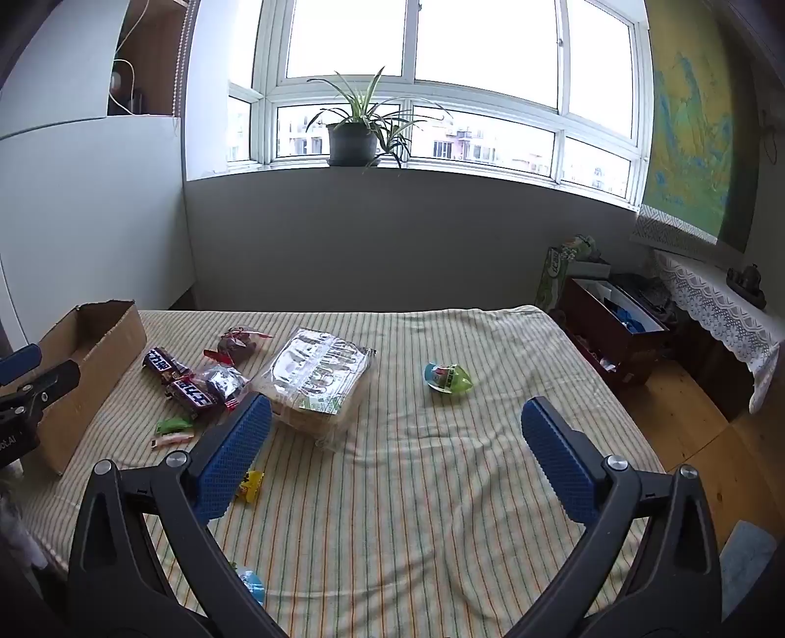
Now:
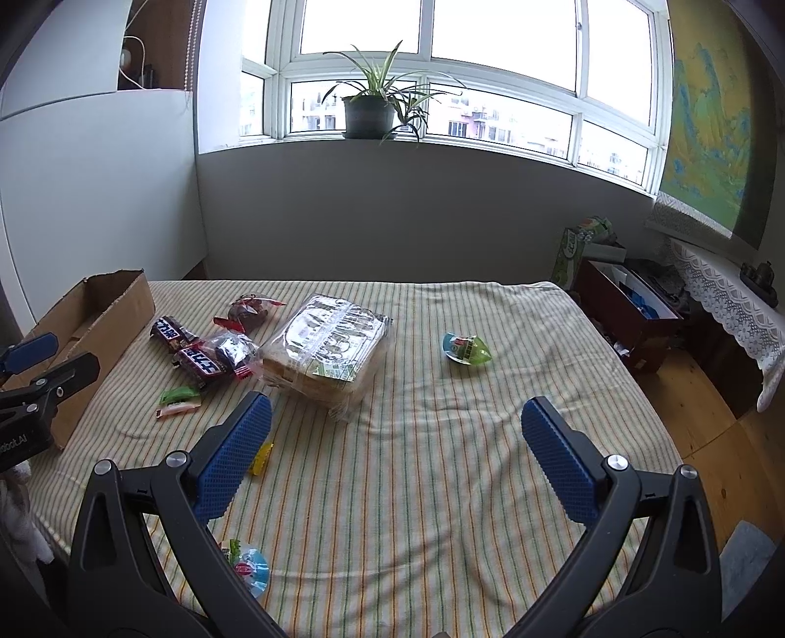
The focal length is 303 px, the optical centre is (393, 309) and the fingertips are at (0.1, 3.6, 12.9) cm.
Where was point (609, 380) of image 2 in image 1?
[590, 400]
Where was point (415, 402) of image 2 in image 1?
[399, 431]
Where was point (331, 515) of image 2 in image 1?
[321, 539]
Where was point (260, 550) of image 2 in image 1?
[255, 572]
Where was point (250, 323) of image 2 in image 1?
[239, 356]
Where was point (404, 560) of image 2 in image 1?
[391, 579]
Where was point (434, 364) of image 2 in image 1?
[417, 393]
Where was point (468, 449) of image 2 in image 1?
[450, 474]
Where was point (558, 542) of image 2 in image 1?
[540, 559]
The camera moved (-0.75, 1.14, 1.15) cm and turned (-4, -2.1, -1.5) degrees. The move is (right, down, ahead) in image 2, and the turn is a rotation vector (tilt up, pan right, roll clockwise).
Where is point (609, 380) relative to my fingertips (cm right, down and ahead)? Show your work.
Match in image 1: (590, 400)
Lens distortion: too large to triangulate
Depth by eye: about 25.9 cm
Right of the camera: about 23.4 cm
Down from the camera: about 7.6 cm
Offset = (right, down, depth) - fingertips = (23.4, 7.6, 25.9) - (0.1, 3.6, 12.9) = (23.3, 4.0, 13.0) cm
Between the fingers? no
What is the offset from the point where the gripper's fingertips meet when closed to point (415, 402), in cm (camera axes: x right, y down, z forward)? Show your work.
Match in image 1: (399, 431)
Lens distortion: small
Without the rotation = (399, 431) rotated by (4, 2.1, 1.5) degrees = (407, 407)
Parallax in x = 407 - 415 = -8 px, too small to triangulate
Depth by eye: about 25.5 cm
Right of the camera: about 2.0 cm
Down from the camera: about 8.1 cm
Offset = (right, down, depth) - fingertips = (2.0, 8.1, 25.5) - (0.1, 3.6, 12.9) = (1.9, 4.5, 12.6) cm
Between the fingers? no
